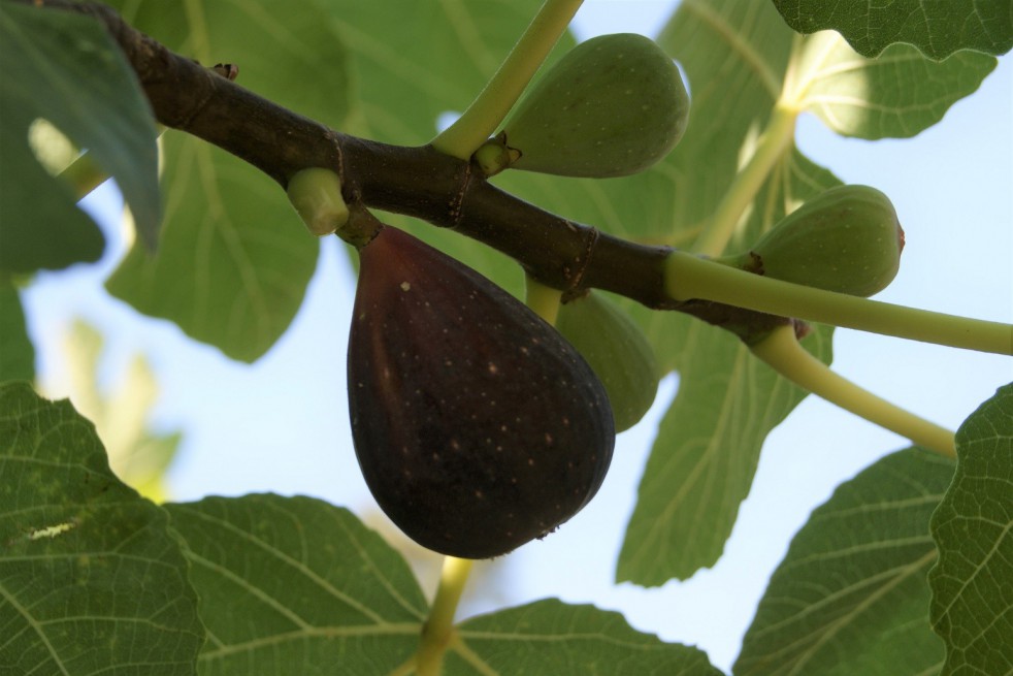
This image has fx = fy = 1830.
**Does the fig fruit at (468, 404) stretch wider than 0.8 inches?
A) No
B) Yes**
B)

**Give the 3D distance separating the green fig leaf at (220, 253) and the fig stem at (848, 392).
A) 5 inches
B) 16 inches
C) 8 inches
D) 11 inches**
C)

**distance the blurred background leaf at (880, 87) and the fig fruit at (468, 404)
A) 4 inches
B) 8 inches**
B)

